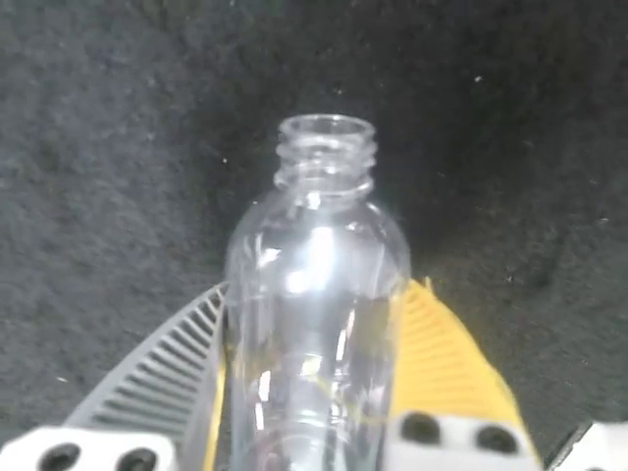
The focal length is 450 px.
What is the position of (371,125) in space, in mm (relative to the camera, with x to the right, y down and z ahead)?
(17, -26, 112)

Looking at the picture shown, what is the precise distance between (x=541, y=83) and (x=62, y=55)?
0.114 m

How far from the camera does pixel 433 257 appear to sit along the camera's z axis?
5.14 inches

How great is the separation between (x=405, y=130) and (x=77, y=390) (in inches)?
5.08

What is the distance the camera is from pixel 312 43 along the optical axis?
0.338 feet

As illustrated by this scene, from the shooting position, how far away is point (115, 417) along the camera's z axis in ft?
0.266

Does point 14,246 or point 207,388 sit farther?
point 14,246

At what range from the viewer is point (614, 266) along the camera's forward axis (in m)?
0.136

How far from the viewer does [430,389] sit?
3.51 inches

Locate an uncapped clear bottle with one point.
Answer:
(314, 295)

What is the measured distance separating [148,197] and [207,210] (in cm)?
1.5

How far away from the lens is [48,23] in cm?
9.8

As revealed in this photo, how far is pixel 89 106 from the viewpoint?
0.350 ft

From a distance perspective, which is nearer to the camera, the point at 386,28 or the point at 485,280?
the point at 386,28

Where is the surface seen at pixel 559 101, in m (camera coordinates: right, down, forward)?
(0.064, -0.032, 0.113)

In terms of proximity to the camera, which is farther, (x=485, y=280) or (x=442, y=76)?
(x=485, y=280)

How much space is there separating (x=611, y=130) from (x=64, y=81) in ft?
0.449

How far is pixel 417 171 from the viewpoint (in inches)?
4.65
